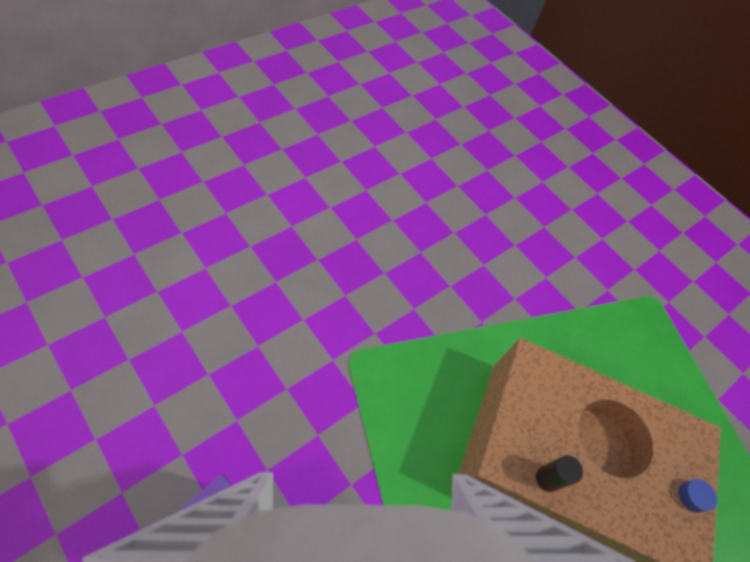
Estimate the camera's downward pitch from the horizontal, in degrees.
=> 58°.
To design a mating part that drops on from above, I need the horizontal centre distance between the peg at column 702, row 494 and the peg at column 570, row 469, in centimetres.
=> 8 cm.
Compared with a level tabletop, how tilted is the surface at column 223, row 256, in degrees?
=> 0°.
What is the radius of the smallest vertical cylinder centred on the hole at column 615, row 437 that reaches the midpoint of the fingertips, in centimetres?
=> 15 cm.
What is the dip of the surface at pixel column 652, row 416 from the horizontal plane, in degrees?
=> 0°.
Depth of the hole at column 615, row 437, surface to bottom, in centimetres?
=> 2 cm.
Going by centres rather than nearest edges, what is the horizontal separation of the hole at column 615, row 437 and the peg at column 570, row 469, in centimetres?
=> 5 cm.
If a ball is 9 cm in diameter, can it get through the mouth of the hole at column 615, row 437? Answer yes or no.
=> No.
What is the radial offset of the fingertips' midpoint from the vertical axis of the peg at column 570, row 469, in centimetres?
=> 11 cm.
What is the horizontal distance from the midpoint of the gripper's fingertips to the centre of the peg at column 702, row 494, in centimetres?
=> 18 cm.
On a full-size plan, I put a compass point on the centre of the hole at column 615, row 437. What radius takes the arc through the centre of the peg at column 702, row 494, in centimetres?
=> 5 cm.
